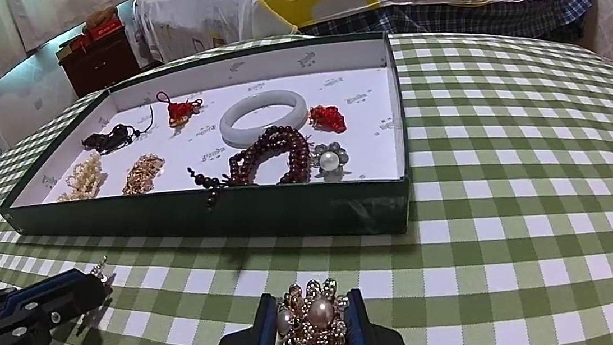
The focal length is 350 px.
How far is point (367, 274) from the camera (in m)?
0.15
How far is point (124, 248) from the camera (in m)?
0.19
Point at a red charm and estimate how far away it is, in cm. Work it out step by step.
Location: (324, 116)
Edges: (310, 118), (344, 119)
Size in pixels = sqrt((344 - 310)**2 + (119 - 118)**2) = 34 px
True size ~ 2.4 cm
Depth = focal length * true size / size in pixels = 350 * 2.4 / 34 = 24.7 cm
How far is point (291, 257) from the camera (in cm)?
16.4
